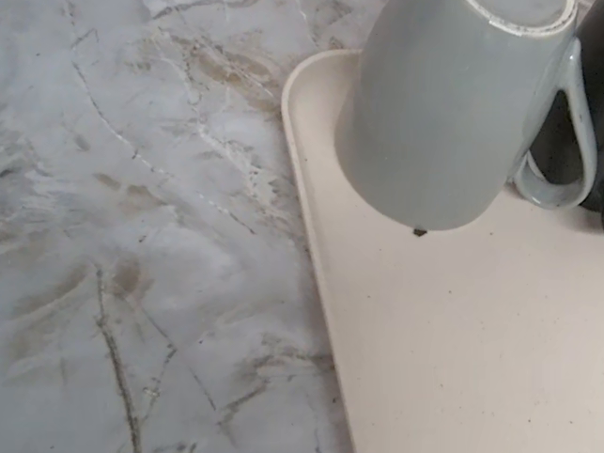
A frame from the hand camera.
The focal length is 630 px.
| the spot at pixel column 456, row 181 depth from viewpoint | 25.2cm |
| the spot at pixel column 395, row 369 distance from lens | 24.7cm |
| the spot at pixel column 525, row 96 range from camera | 21.6cm |
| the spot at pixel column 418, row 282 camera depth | 26.6cm |
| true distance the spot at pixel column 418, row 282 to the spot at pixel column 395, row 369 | 3.8cm |
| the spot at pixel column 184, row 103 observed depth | 29.5cm |
